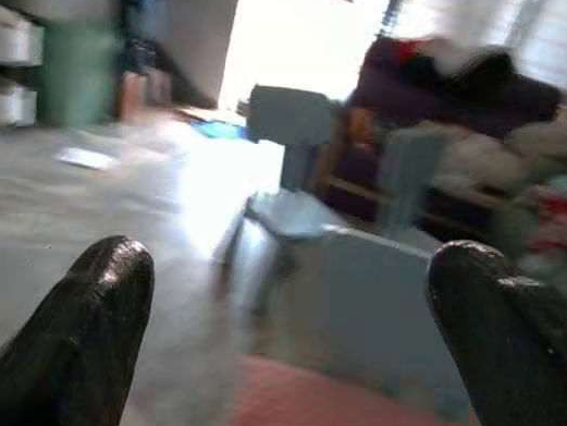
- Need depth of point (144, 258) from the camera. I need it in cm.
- ~11.5 cm.
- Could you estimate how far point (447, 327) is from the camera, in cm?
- ~10.2 cm.
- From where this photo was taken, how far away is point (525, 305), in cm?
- ~7.3 cm.
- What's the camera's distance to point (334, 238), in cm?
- ~64.4 cm.
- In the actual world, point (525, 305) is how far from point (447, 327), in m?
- ~0.031 m.
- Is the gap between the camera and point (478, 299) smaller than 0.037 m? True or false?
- False.
